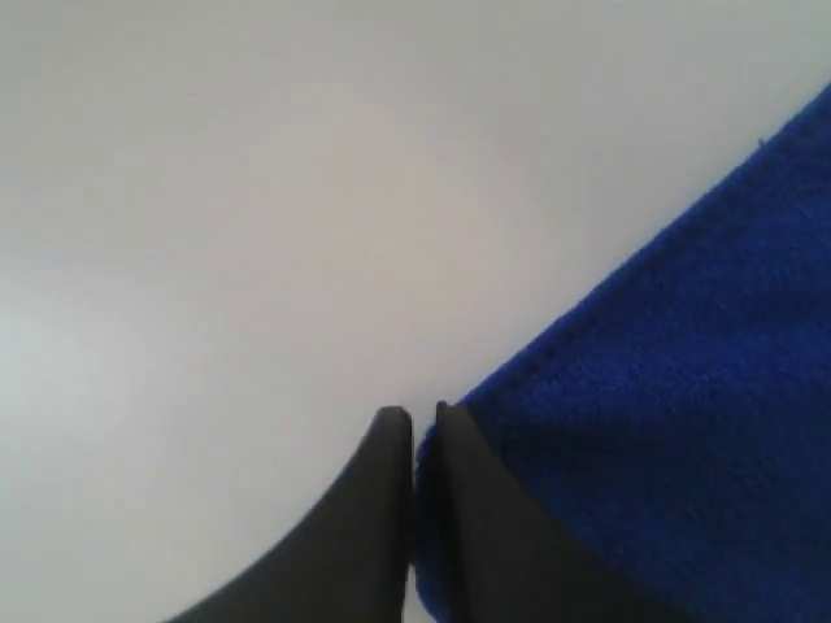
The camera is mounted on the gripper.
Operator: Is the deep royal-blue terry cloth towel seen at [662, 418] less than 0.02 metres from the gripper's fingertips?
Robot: no
